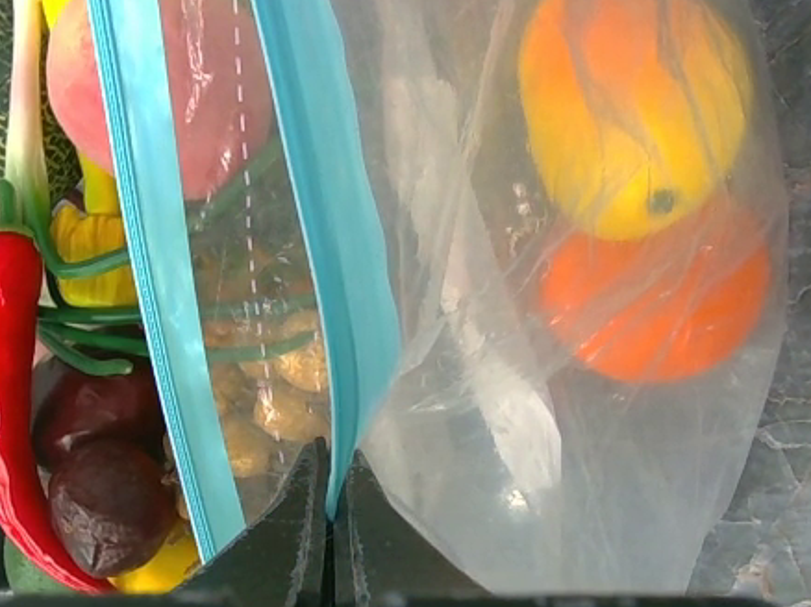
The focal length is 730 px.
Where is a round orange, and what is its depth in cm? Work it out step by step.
Pixel: (652, 309)
Opposite edges: (548, 321), (770, 278)
Apparent span = sqrt((770 - 548)**2 + (321 - 278)**2) = 226 px
Real span ~ 8.5 cm
Depth = focal length * real span / apparent span = 730 * 8.5 / 226 = 27.5 cm
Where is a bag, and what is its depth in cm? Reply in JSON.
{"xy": [524, 202], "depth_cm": 26.1}
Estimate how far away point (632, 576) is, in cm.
31.5
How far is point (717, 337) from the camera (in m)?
0.28
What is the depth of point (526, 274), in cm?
27.2
